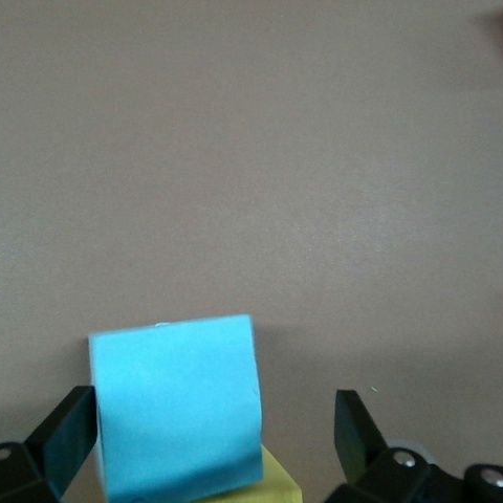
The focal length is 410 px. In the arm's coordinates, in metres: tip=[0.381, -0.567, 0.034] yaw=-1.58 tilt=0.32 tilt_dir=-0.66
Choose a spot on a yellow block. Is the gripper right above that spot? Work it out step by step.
Yellow block: at (277, 487)
Where the gripper would land: (216, 409)
Offset right in the image: about 0.020 m
Offset up in the image: about -0.026 m
Image right, in the arm's axes = (cos(yaw), sin(yaw)) = (cos(-1.58), sin(-1.58)) = (-0.009, -1.000)
Image up, in the arm's axes = (-sin(yaw), cos(yaw)) = (1.000, -0.009)
Move = offset right * image right + offset up * image up = 0.020 * (-0.009, -1.000) + (-0.026) * (1.000, -0.009) = (-0.026, -0.020) m
Goal = tip + move = (0.381, -0.567) + (-0.026, -0.020) = (0.355, -0.587) m
Length of the move = sqrt((-0.026)^2 + (-0.020)^2) = 0.033 m
Lined up (within 0.02 m)? 0.033 >= 0.02, so no
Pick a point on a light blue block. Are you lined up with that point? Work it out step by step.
Light blue block: at (177, 385)
Where the gripper would land: (216, 409)
Offset right in the image: about -0.017 m
Offset up in the image: about 0.013 m
Image right, in the arm's axes = (cos(yaw), sin(yaw)) = (cos(-1.58), sin(-1.58)) = (-0.009, -1.000)
Image up, in the arm's axes = (-sin(yaw), cos(yaw)) = (1.000, -0.009)
Move = offset right * image right + offset up * image up = -0.017 * (-0.009, -1.000) + 0.013 * (1.000, -0.009) = (0.013, 0.017) m
Goal = tip + move = (0.381, -0.567) + (0.013, 0.017) = (0.394, -0.550) m
Length of the move = sqrt(0.013^2 + 0.017^2) = 0.021 m
Lined up (within 0.02 m)? 0.021 >= 0.02, so no
